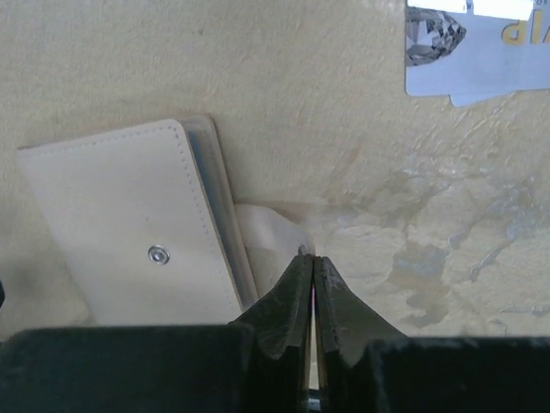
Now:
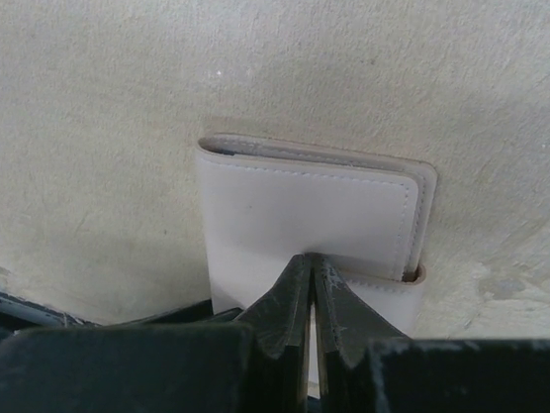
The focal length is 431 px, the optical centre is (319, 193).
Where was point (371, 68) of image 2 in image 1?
[201, 37]
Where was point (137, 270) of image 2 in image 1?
[15, 263]
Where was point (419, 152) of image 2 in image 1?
[251, 103]
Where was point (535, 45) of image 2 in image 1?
[314, 8]
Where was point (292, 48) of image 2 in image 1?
[136, 26]
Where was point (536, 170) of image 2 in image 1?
[340, 107]
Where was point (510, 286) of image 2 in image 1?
[347, 214]
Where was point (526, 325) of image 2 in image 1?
[368, 249]
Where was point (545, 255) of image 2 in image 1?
[365, 180]
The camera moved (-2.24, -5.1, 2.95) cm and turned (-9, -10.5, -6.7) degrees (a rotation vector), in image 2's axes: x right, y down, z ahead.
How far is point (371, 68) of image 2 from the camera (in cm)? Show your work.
Same point in image 1: (201, 37)
Lens distortion: small
Corrected for the turn = (201, 37) rotated by (9, 10.5, 6.7) degrees = (301, -48)
Parallax in y = -48 - 68 = -116 px
Pixels from centre = -48 - 193 = -241 px
Depth = (focal length * move down - pixels from centre * move ahead) / parallax = (431 * (-5.1) - (-241) * 2.95) / (-116) = (-2198.1 - (-710.95)) / (-116) = -1487.15 / (-116) = 12.8 cm
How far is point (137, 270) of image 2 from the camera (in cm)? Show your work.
Same point in image 1: (15, 263)
Lens distortion: small
Corrected for the turn = (15, 263) rotated by (9, 10.5, 6.7) degrees = (121, 163)
Parallax in y = 163 - 270 = -107 px
Pixels from centre = 163 - 193 = -30 px
Depth = (focal length * move down - pixels from centre * move ahead) / parallax = (431 * (-5.1) - (-30) * 2.95) / (-107) = (-2198.1 - (-88.5)) / (-107) = -2109.6 / (-107) = 19.7 cm
